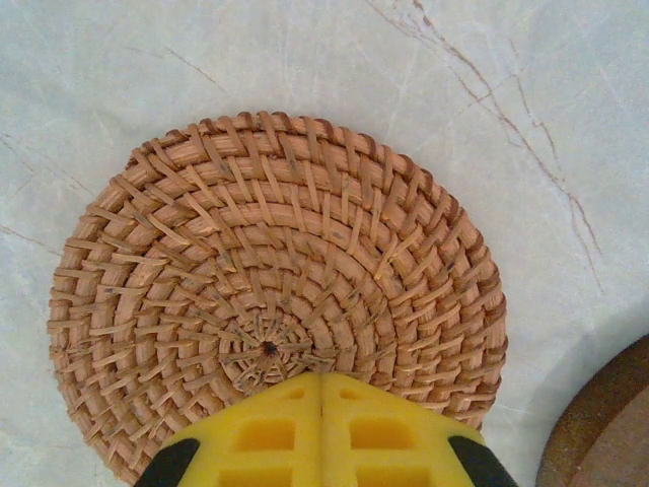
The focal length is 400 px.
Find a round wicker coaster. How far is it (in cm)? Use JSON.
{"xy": [262, 248], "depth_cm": 8.7}
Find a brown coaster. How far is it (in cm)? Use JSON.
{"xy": [598, 445], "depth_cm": 9.2}
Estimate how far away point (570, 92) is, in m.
0.085
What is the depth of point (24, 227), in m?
0.092
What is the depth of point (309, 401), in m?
0.075
